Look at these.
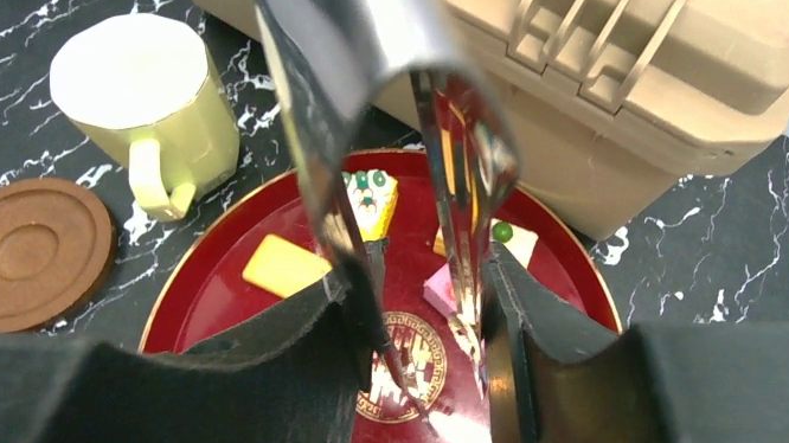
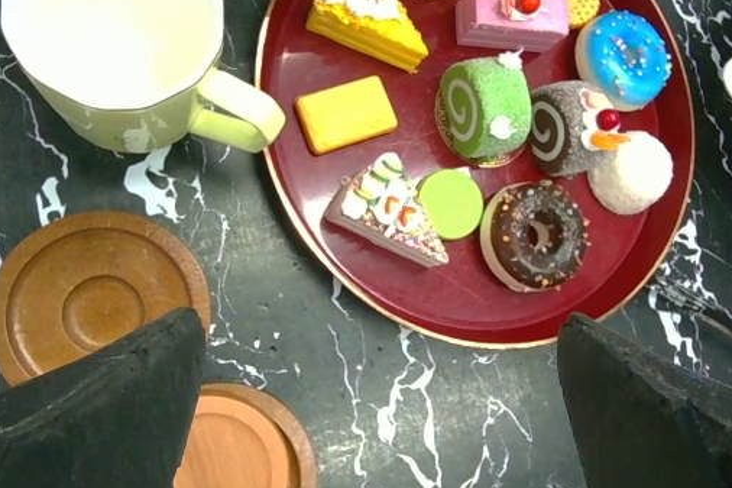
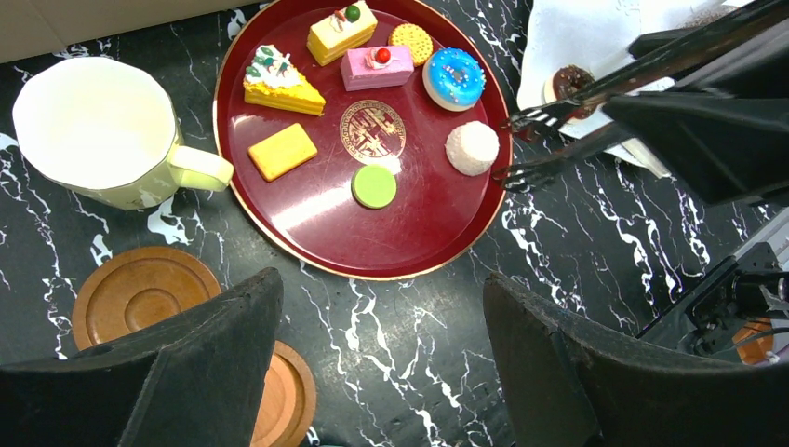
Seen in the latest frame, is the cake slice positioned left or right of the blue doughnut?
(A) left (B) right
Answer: (A)
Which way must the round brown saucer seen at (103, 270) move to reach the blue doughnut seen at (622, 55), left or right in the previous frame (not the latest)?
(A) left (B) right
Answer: (B)
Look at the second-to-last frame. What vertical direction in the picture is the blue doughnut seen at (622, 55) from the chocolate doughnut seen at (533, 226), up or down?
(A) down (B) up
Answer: (B)
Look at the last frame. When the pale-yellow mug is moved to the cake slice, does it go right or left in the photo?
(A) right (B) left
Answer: (A)
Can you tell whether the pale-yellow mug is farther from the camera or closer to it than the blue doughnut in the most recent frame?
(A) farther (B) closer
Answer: (B)
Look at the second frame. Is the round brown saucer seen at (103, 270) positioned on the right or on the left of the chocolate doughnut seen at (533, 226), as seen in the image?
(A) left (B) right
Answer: (A)
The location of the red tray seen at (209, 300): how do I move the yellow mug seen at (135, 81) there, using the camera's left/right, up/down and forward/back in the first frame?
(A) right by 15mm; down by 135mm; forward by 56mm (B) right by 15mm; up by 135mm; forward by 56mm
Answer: (A)
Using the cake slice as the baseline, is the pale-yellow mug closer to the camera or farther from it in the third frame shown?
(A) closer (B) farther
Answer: (A)
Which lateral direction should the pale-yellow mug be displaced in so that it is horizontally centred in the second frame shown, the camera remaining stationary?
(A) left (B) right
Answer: (B)
